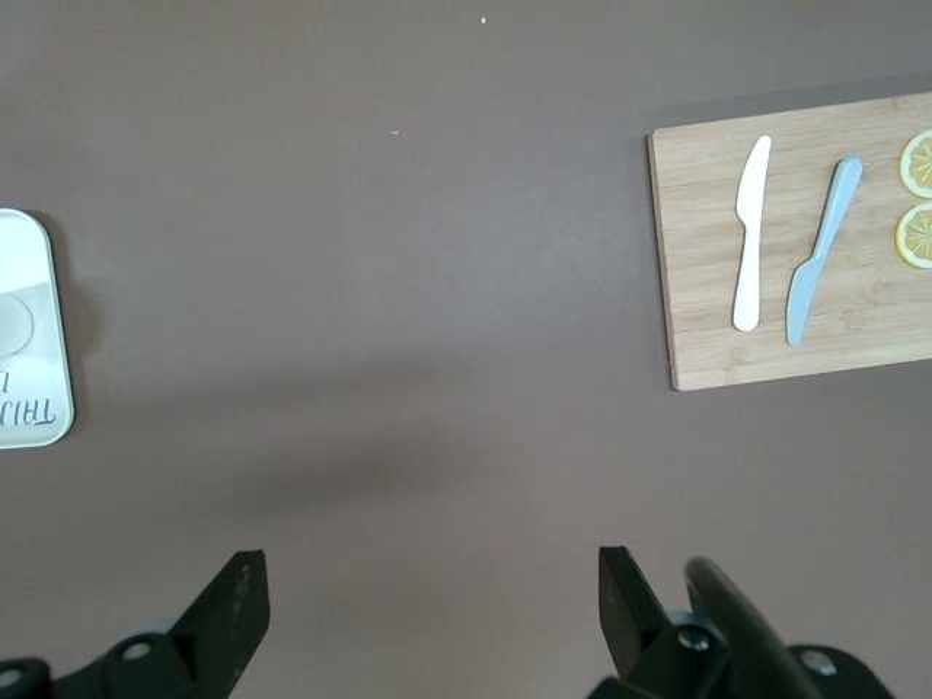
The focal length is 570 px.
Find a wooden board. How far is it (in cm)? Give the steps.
Position in the image: (871, 305)
Opposite edges: (787, 112), (817, 371)
Apparent size = √((817 − 787)² + (371 − 112)²) = 261 px
True size ≈ 23.6 cm
Distance = focal length × true size ÷ apparent size = 570 × 23.6 ÷ 261 = 51.5 cm
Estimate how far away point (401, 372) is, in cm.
53.2
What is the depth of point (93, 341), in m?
0.528
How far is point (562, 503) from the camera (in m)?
0.543
